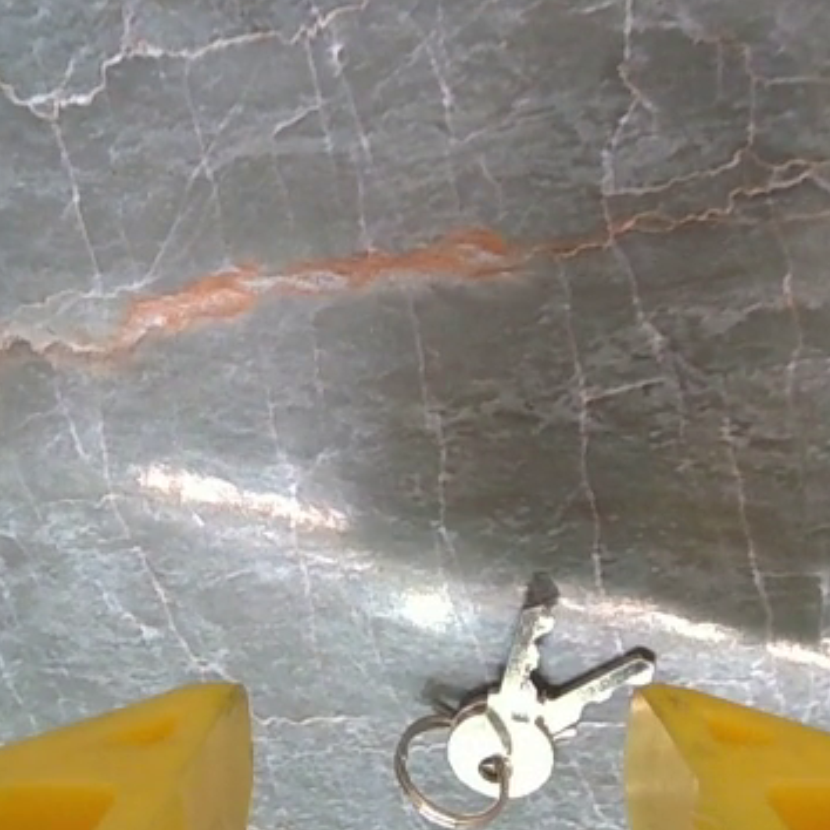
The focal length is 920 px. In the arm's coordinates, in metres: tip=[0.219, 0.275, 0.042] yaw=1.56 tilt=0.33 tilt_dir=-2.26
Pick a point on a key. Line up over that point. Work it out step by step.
Key: pixel (514, 713)
Going straight down, the gripper lands at: (494, 603)
Offset right in the picture ≈ 0.003 m
Offset up in the picture ≈ -0.016 m
Picture right, in the arm's axes = (cos(yaw), sin(yaw)) = (cos(1.56), sin(1.56)) = (0.011, 1.000)
Picture up, in the arm's axes = (-sin(yaw), cos(yaw)) = (-1.000, 0.011)
Move = offset right × picture right + offset up × picture up = 0.003 × (0.011, 1.000) + (-0.016) × (-1.000, 0.011) = (0.016, 0.003) m
Target = tip + move = (0.219, 0.275) + (0.016, 0.003) = (0.235, 0.278) m
Length of the move = √(0.016² + 0.003²) = 0.016 m
Lined up to begin with (within 0.02 m)? 0.016 < 0.02, so yes
